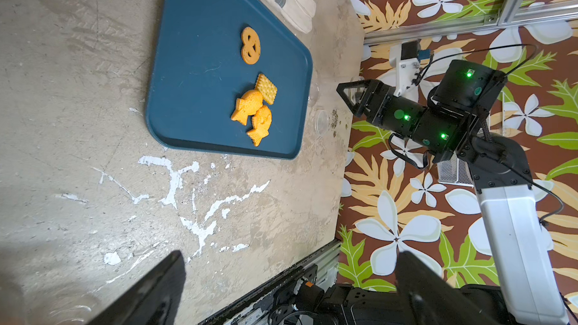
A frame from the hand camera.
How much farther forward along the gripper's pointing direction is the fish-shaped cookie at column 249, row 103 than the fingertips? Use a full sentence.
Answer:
The remaining forward travel before the fingers are even with the fish-shaped cookie at column 249, row 103 is 253 millimeters.
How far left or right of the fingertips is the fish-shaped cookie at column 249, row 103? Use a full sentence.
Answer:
The TCP must translate sideways to align with the fish-shaped cookie at column 249, row 103, by 63 millimeters to the left.
